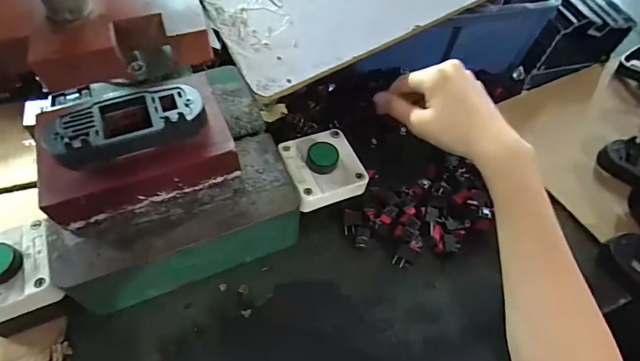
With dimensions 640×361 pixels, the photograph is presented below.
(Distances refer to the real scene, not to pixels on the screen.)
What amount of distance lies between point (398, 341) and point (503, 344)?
8.5cm

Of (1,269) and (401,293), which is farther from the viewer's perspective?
(401,293)

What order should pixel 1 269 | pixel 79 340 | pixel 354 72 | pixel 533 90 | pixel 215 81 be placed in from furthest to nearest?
pixel 533 90 → pixel 354 72 → pixel 215 81 → pixel 79 340 → pixel 1 269

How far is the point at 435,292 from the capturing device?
34.5cm

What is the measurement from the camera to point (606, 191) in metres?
0.41

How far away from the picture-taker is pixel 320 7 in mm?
346

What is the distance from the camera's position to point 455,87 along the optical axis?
31.5 cm

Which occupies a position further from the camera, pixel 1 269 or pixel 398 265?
pixel 398 265

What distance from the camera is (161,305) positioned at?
0.32 meters

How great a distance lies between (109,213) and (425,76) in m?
0.28

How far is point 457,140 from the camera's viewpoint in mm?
322

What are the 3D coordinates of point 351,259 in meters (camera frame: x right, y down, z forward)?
(0.029, 0.074, 0.350)

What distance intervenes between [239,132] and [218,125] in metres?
0.05

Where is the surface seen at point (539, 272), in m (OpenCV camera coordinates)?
(0.167, 0.071, 0.295)

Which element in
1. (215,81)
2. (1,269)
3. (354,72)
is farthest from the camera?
(354,72)

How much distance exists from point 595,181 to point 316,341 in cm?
33.8

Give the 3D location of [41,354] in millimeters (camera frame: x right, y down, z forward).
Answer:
(-220, 137, 281)

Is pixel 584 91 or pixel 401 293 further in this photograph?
pixel 584 91

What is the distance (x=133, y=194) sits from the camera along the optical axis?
0.899 ft

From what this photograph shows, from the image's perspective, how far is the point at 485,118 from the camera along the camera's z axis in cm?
30.8

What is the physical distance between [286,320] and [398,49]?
328mm

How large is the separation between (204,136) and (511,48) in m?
0.39

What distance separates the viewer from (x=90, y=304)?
0.28 meters
